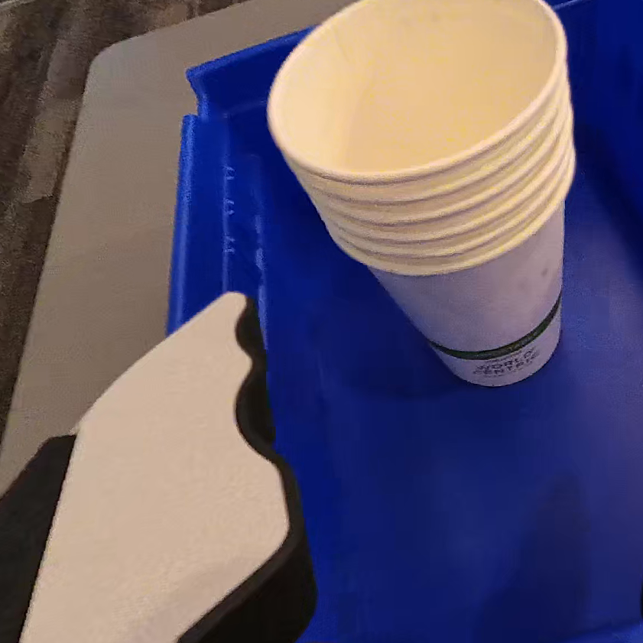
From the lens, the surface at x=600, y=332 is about 268 millimetres away.
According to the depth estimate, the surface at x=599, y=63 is 299 millimetres from the camera.
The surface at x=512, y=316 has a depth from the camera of 224 millimetres.
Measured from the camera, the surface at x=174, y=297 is 242 millimetres away.
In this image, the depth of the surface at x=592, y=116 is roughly 330 millimetres.
